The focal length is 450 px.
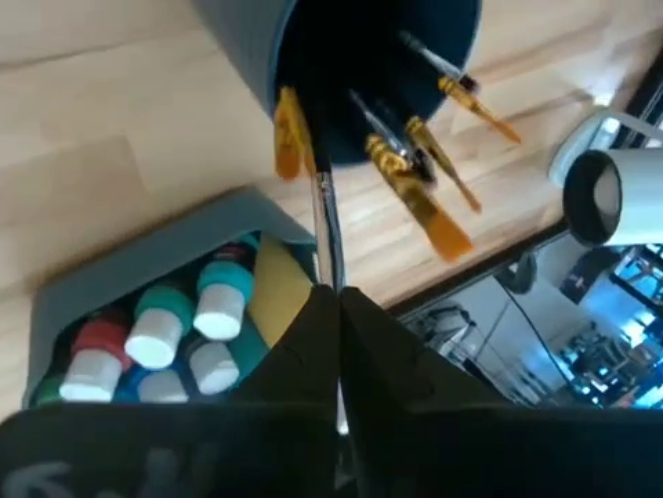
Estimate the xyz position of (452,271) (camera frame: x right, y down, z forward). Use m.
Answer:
(0.165, 0.031, 0.628)

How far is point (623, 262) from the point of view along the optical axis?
4062 millimetres

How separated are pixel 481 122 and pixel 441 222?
0.296m

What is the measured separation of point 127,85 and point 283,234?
12.3 centimetres

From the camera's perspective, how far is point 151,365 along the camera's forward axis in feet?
0.812

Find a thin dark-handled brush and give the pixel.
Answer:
(326, 228)

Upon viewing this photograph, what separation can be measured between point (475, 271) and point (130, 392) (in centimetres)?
50.6

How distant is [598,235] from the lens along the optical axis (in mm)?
523

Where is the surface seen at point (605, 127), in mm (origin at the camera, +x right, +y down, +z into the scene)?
(322, -143, 548)

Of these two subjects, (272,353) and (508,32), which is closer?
(272,353)

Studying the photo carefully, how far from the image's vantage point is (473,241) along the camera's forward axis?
1.957 feet

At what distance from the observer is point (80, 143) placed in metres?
0.235

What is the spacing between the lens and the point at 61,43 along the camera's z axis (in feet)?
0.659

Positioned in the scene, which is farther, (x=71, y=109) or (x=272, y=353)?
(x=71, y=109)

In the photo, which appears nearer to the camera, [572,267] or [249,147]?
[249,147]

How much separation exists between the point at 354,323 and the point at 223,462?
0.051 m

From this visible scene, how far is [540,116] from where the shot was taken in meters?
0.482

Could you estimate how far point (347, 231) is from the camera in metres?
0.428
